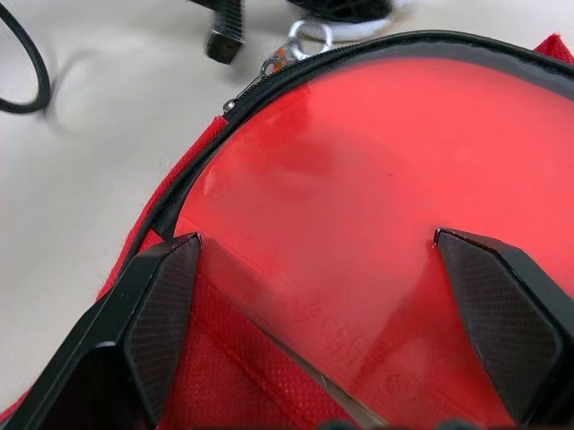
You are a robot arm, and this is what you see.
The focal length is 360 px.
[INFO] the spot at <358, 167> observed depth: 114 mm
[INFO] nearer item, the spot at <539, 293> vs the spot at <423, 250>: The spot at <539, 293>
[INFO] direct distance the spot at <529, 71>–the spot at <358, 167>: 80 mm
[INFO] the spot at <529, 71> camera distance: 131 mm
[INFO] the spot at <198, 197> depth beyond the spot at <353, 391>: 25 mm
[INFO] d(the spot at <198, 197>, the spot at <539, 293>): 89 mm
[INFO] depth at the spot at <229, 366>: 85 mm
